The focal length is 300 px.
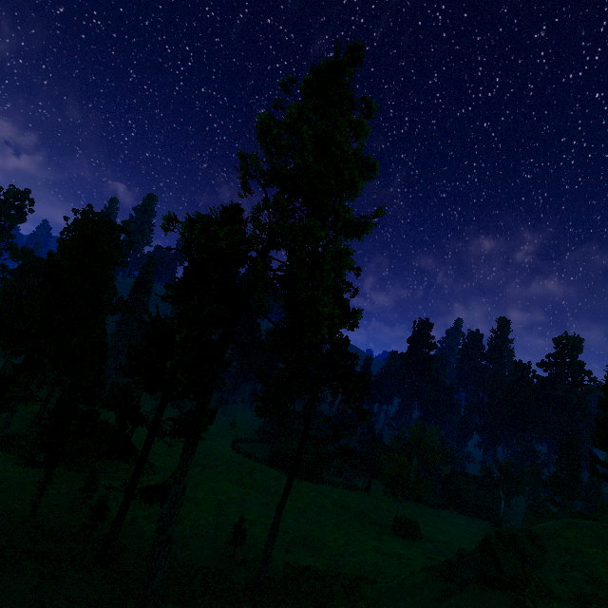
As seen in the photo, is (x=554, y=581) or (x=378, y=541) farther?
(x=378, y=541)

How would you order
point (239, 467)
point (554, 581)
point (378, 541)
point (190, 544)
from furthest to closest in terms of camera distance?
point (239, 467) > point (378, 541) > point (190, 544) > point (554, 581)

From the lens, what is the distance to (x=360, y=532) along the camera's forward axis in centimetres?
4225

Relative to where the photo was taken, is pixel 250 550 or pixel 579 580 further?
pixel 250 550

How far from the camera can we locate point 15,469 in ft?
118

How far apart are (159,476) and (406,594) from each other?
35721 mm

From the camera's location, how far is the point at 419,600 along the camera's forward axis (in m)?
25.2

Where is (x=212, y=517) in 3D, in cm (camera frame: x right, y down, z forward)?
(-1131, 2631, 3750)

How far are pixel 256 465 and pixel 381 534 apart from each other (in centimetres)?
2432

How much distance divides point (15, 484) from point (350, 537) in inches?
1535

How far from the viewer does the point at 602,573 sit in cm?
2477

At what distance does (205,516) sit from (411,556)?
82.6 ft

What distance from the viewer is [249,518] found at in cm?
3950

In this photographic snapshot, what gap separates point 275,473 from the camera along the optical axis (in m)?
56.0

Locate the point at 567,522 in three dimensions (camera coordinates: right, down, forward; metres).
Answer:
(27.11, 22.42, 31.27)

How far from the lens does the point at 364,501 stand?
56.7 metres

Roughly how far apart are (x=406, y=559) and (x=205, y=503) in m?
25.6

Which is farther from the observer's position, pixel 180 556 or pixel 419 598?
pixel 180 556

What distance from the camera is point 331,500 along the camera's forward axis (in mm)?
53188

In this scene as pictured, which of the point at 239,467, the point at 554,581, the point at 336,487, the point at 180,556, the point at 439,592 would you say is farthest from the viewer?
the point at 336,487

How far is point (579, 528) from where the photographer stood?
2973 cm

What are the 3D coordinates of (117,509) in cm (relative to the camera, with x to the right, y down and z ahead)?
(-2094, 2307, 3409)

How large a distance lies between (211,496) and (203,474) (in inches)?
294
